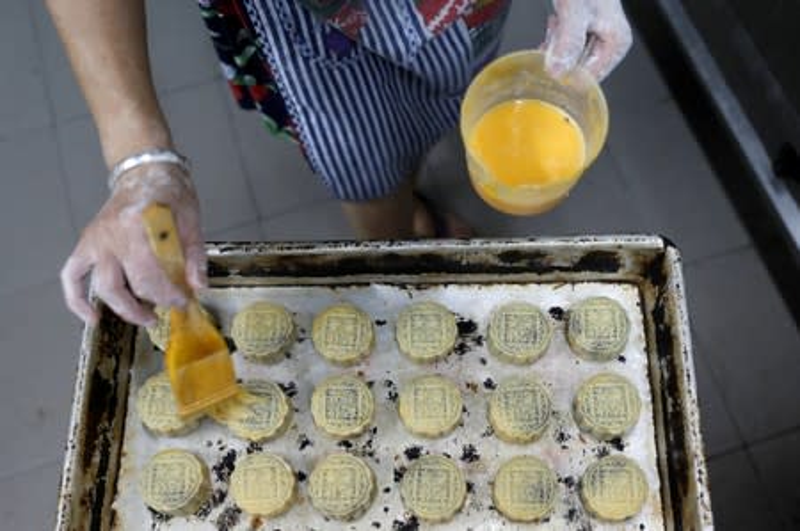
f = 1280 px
[request] How wide is the brush handle, for grasping purposes in m? A rough figure will do.
[reply] 0.03 m.
[request] How far back from the lens is the brush handle?
1. 0.64 m
2. 1.13 m
[reply] 2
